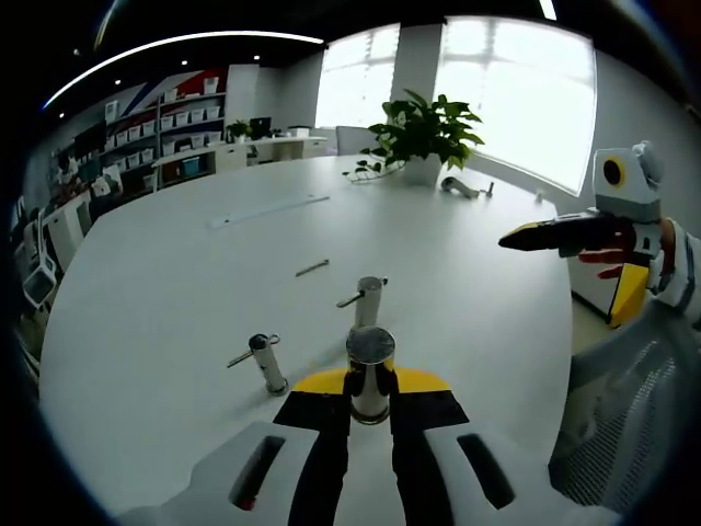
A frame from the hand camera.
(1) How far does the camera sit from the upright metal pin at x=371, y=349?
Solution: 0.09 m
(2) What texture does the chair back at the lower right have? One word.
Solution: Mesh
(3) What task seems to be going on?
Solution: A gripper is handling small metal cylindrical parts on a table.
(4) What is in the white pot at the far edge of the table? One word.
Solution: Plant
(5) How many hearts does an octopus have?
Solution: Three hearts
